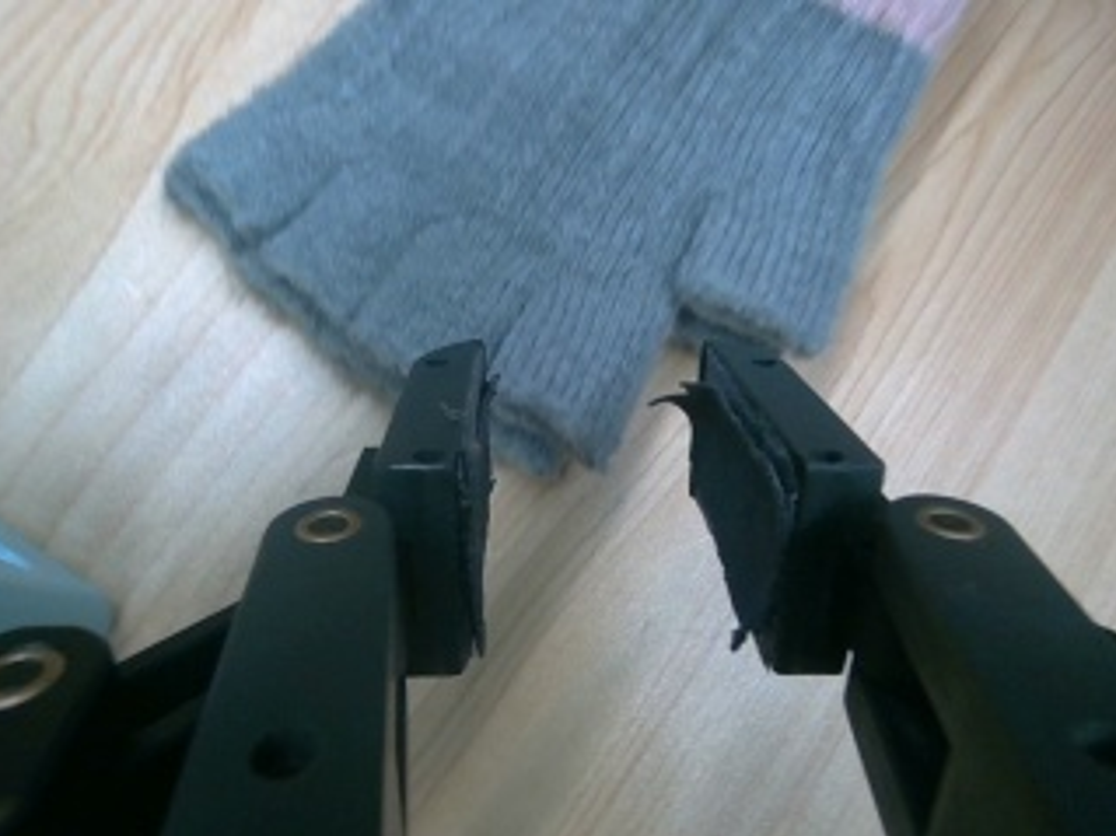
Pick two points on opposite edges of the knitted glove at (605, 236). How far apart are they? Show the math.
True size: about 12.3 cm
Endpoints: (218, 236), (858, 236)
Size in the image = 858 - 218 = 640 px
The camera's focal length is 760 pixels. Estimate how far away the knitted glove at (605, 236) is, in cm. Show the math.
Depth = focal length * true size / size in the image = 760 * 12.3 / 640 = 14.6 cm
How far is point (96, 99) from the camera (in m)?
0.15
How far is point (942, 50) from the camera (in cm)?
17.5
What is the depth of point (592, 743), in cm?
12.8
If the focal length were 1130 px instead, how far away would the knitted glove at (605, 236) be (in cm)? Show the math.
Depth = focal length * true size / size in the image = 1130 * 12.3 / 640 = 21.7 cm
